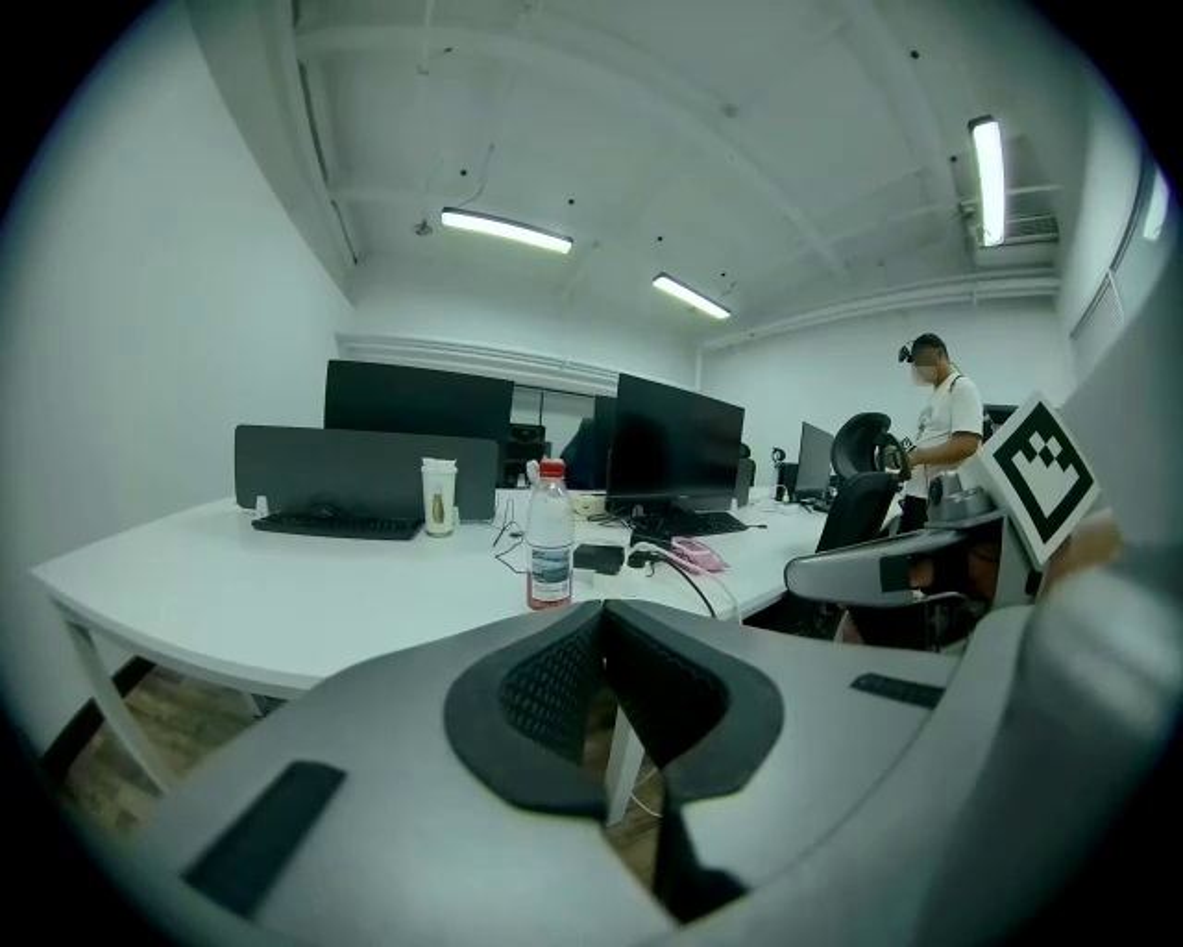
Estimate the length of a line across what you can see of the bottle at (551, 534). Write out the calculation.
Real span ≈ 5.9 cm
Opposite edges: (525, 534), (573, 534)
Span in pixels = 573 - 525 = 48 px
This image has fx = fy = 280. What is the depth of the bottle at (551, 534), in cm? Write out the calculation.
Distance from the camera = focal length × real span / span in pixels = 280 × 5.9 / 48 = 34.4 cm
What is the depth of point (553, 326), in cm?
341.1
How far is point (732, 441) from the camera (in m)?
1.030
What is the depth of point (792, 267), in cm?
249.3
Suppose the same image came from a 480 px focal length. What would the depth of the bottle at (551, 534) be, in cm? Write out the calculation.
Distance from the camera = focal length × real span / span in pixels = 480 × 5.9 / 48 = 59.0 cm
